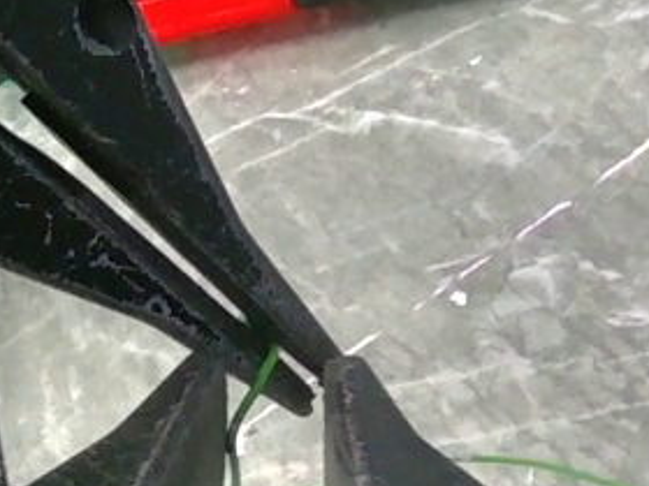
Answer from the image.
Question: When you look at this picture and think about how far things are from the camera, which would you say is nearer, point (302, 336) or point (251, 438)?
Answer: point (302, 336)

Question: Let me know the depth of point (476, 102). Use cm.
Answer: 48.6

Question: What's farther from the viewpoint: point (626, 371) or point (487, 133)?
Answer: point (487, 133)

Question: depth check: point (137, 12) vs point (372, 98), which is farther
Answer: point (372, 98)

Question: From point (372, 98), how far is point (251, 438), in cm?
Answer: 18.5

